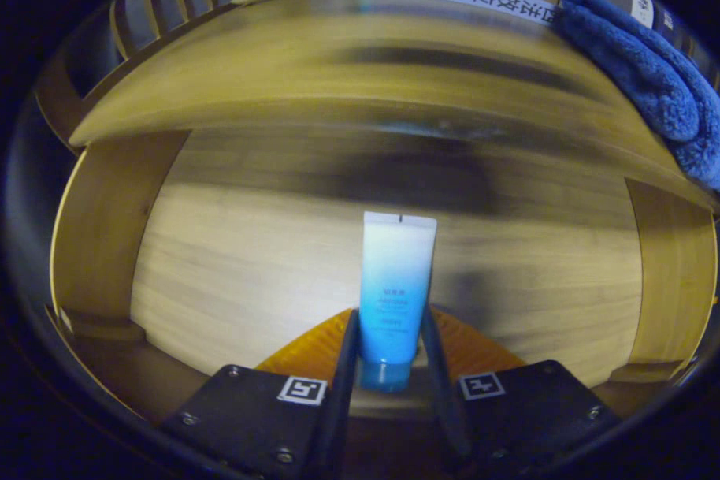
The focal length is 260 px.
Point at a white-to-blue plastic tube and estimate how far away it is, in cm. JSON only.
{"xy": [395, 289], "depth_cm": 12.2}
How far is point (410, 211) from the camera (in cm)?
17.9
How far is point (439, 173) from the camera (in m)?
0.191
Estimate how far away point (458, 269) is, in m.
0.164
